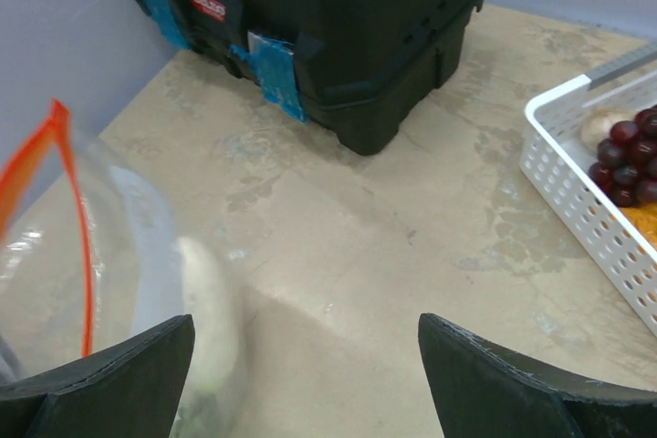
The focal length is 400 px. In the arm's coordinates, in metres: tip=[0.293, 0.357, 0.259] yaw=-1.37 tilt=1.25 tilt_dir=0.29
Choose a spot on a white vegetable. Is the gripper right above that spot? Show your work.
White vegetable: at (601, 119)
Where the gripper would land: (373, 390)
Offset right in the picture ~ 0.238 m
Offset up in the picture ~ 0.220 m
Picture right, in the arm's axes = (cos(yaw), sin(yaw)) = (cos(-1.37), sin(-1.37)) = (0.199, -0.980)
Picture up, in the arm's axes = (-sin(yaw), cos(yaw)) = (0.980, 0.199)
Move = offset right * picture right + offset up * picture up = 0.238 * (0.199, -0.980) + 0.220 * (0.980, 0.199) = (0.263, -0.189) m
Goal = tip + move = (0.293, 0.357) + (0.263, -0.189) = (0.556, 0.168) m
Distance to move = sqrt(0.263**2 + (-0.189)**2) = 0.324 m
Lined up (within 0.02 m)? 0.324 >= 0.02, so no
